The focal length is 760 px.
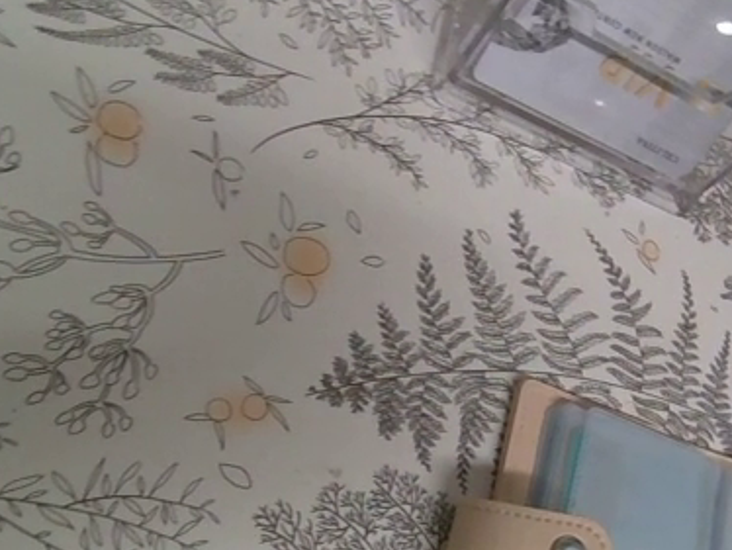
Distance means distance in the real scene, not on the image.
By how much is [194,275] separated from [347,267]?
4.2cm

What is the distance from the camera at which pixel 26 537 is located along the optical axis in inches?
6.57

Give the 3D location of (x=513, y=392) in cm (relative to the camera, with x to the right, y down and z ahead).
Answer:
(4.4, 3.5, 22.5)

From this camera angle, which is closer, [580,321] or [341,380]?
[341,380]

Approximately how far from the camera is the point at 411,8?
245 millimetres

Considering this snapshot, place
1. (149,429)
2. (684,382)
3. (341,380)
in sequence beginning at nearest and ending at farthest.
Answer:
(149,429)
(341,380)
(684,382)

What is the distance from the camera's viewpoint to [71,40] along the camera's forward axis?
0.200 meters

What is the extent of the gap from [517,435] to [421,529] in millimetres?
41

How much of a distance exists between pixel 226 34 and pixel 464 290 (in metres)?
0.098

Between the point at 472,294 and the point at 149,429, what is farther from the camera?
the point at 472,294

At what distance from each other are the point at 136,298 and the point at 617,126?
160mm

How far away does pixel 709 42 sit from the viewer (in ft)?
0.770

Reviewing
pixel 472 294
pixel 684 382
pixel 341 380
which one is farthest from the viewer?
pixel 684 382

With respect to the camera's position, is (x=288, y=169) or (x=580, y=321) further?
(x=580, y=321)

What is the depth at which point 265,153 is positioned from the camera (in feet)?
0.699

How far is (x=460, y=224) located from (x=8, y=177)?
122mm

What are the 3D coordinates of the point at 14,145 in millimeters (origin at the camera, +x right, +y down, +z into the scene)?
(-83, -30, 188)

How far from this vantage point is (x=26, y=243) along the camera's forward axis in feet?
0.601

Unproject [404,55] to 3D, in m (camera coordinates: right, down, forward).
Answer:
(0.012, -0.067, 0.239)

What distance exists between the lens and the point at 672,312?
0.845ft

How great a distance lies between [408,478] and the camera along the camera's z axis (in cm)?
20.5

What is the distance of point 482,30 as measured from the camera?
22.7 cm

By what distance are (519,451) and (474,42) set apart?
0.121 meters
